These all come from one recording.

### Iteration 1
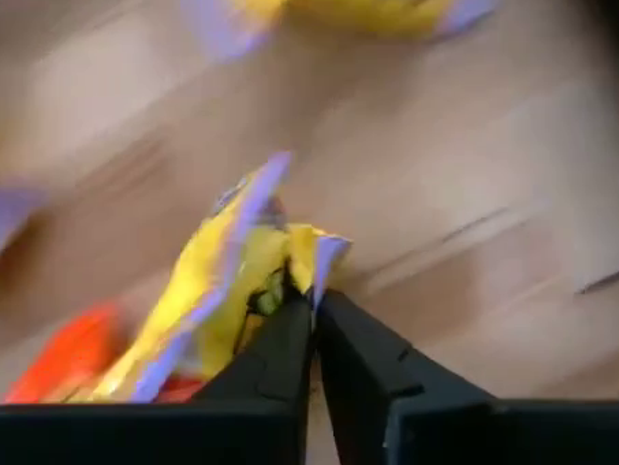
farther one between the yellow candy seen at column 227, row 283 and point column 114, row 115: point column 114, row 115
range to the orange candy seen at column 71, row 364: 4.4 inches

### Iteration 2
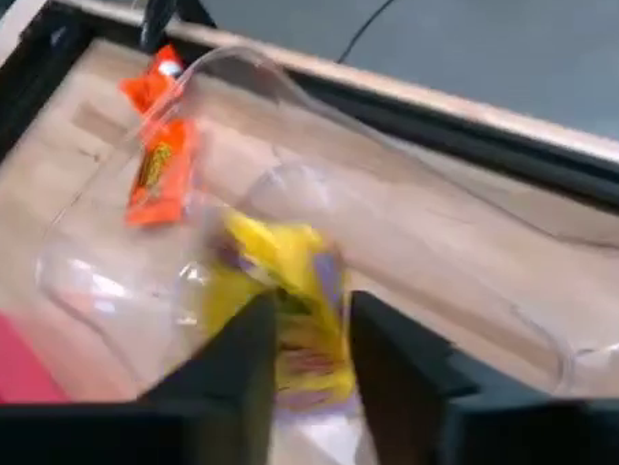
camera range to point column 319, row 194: 12.4 inches
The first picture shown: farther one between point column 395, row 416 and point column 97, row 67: point column 97, row 67
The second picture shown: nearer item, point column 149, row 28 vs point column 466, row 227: point column 466, row 227

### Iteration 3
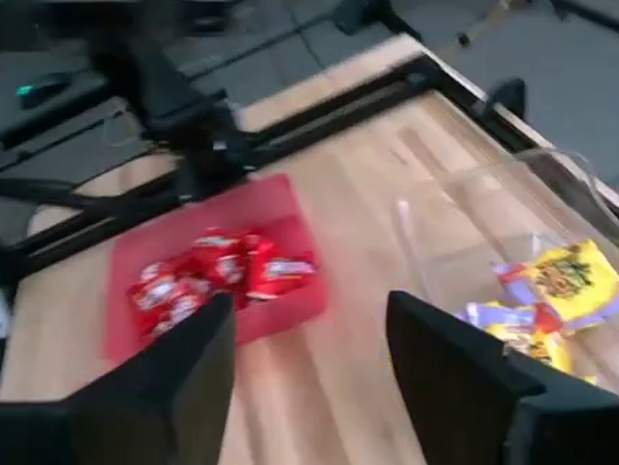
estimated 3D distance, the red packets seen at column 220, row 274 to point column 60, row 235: 14.4 inches
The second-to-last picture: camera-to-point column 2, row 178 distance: 16.6 inches
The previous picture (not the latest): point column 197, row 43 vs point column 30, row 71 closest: point column 197, row 43
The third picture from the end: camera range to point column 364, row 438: 2.8 inches
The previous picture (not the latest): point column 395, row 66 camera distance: 55.1 inches
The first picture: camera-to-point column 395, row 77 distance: 4.3 inches
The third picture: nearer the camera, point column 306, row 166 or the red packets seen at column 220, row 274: the red packets seen at column 220, row 274
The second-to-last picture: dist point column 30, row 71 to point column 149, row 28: 6.5 inches
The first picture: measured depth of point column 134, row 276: 4.9 inches
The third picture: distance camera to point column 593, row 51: 76.8 inches
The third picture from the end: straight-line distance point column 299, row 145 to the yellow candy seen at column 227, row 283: 1.6 inches
